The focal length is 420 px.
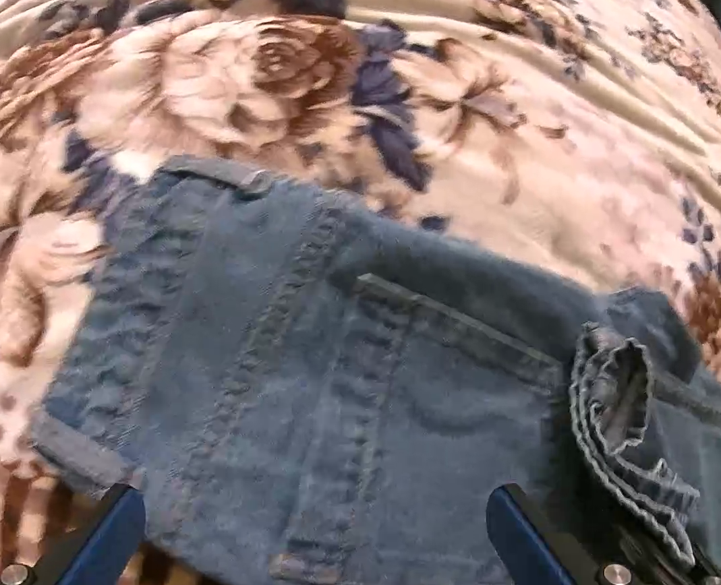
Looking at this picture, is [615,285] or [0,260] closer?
[0,260]

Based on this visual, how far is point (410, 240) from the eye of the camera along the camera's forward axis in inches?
8.19

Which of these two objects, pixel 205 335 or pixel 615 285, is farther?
pixel 615 285

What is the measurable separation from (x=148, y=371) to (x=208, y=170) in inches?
4.46

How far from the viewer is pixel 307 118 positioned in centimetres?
24.8

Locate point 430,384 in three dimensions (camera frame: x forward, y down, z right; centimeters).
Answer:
(20.0, 4.5, 3.5)

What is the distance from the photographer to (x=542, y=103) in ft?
0.952

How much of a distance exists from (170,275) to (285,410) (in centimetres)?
9.0

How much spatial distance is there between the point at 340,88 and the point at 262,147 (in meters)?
0.070

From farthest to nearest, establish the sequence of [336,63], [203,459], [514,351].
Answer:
[336,63]
[514,351]
[203,459]

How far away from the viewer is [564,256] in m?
0.253

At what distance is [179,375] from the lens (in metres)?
0.181

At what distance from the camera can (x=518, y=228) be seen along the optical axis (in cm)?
25.0

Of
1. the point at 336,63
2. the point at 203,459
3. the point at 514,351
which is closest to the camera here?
the point at 203,459

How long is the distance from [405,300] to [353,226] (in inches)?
1.78

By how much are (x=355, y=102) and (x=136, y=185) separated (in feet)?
0.484

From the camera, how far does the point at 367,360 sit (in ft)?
0.652

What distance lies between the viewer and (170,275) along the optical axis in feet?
0.638

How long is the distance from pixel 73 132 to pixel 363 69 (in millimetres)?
207

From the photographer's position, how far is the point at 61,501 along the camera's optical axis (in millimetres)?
162

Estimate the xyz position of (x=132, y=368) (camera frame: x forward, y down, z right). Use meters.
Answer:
(0.177, 0.034, -0.111)

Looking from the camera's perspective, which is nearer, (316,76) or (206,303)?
(206,303)

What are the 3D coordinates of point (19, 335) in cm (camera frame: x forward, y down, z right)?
(18.3, 1.6, -20.0)
